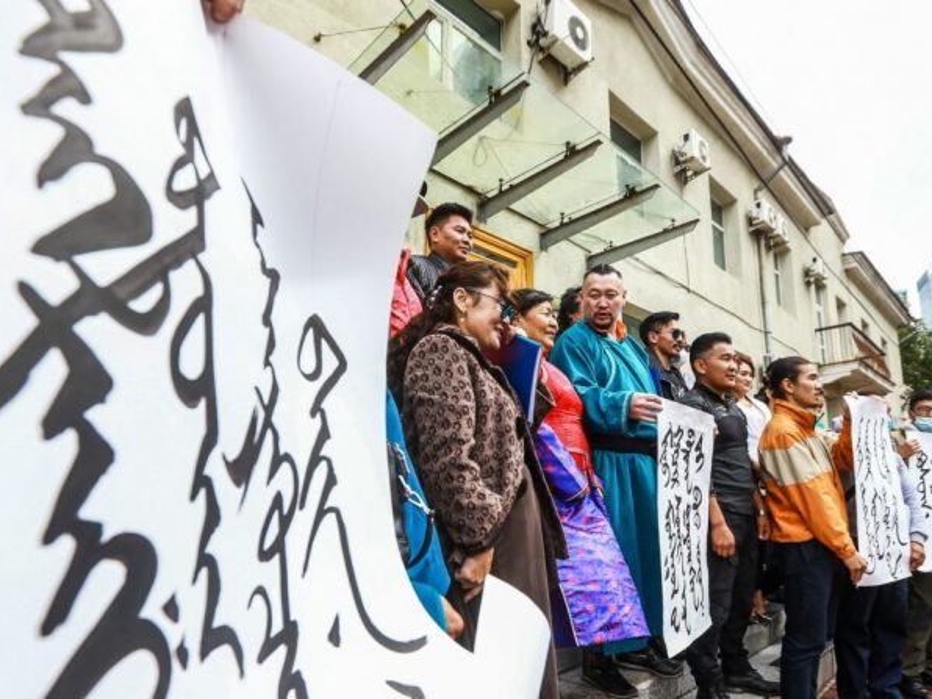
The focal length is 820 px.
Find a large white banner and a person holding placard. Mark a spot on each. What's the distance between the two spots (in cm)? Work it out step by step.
Large white banner: at (684, 519), depth ≈ 325.0 cm
Person holding placard: at (620, 446), depth ≈ 333.2 cm
Difference across the image ≈ 37.2 cm
Depth difference = 333.2 − 325.0 = 8.2 cm
Straight-line distance = √(difference across the image² + depth difference²) = √(37.2² + 8.2²) = 38.1 cm
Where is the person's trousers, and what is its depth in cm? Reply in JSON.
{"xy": [727, 605], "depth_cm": 347.6}
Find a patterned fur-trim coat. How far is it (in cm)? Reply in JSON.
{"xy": [471, 444], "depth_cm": 225.7}
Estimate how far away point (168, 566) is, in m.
1.169
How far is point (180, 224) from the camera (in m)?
1.244
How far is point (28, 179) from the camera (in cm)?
110.5
